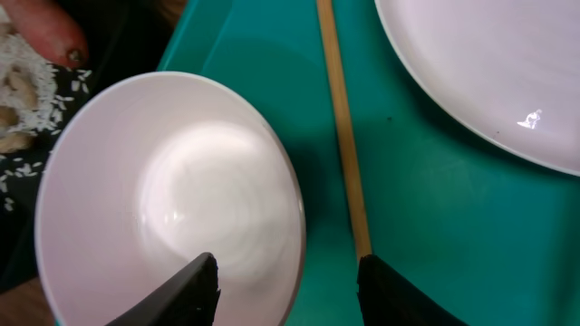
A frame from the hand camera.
Q: how far are the fingertips from the chopstick? No need to be exact.
5 centimeters

side-to-side offset of the teal tray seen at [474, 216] from fingertips
No need to be exact.
right 8 centimeters

remaining fingertip advance to the teal tray? No need to be exact.
3 centimeters

